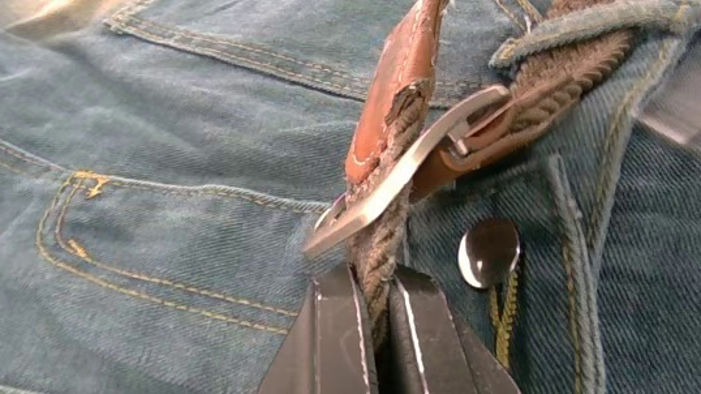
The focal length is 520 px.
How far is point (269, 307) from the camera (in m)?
0.132
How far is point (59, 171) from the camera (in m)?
0.181
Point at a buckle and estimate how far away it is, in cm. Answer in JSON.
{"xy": [353, 221], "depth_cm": 8.6}
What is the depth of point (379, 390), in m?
0.075
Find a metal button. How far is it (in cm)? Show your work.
Position in the image: (489, 248)
Edge pixels: (489, 219), (489, 286)
Span in the image = 286 - 219 = 67 px
Physical span ≈ 1.5 cm
Distance from the camera = focal length × physical span / span in the image = 520 × 1.5 / 67 = 11.6 cm
